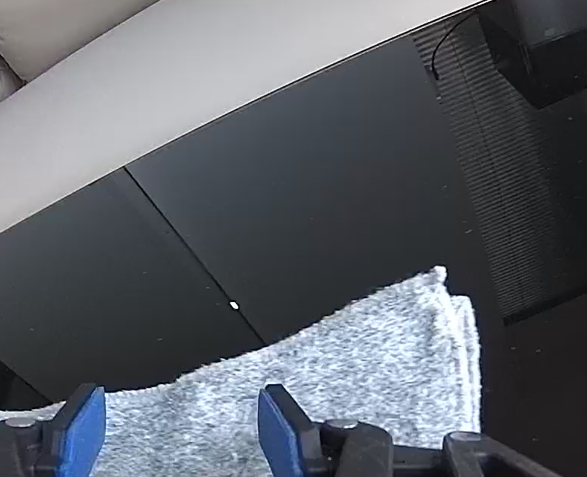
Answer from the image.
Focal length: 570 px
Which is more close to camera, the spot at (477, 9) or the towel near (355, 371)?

The towel near (355, 371) is closer.

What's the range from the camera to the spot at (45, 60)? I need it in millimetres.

Around 1067 millimeters.

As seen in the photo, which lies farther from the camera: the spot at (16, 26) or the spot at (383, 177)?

The spot at (16, 26), it's more distant.

